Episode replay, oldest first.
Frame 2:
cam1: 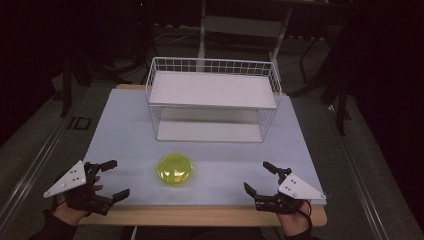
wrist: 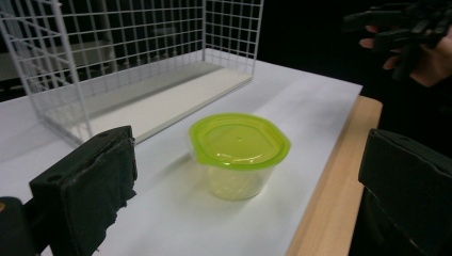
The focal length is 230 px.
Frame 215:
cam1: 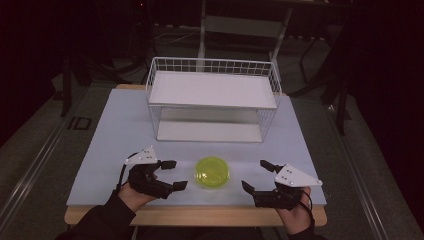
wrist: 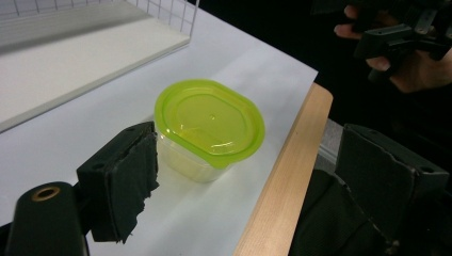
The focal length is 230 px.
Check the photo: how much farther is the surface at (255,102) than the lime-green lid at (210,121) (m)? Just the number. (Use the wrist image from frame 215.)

0.147

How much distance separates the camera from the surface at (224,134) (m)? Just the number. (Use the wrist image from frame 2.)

0.262

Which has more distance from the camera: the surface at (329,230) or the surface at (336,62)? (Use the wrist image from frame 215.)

surface at (336,62)

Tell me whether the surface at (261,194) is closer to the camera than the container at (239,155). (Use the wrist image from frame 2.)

Nope.

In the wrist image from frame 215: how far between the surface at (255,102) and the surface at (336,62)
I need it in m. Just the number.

0.730

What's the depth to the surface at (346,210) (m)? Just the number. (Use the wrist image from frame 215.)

0.313

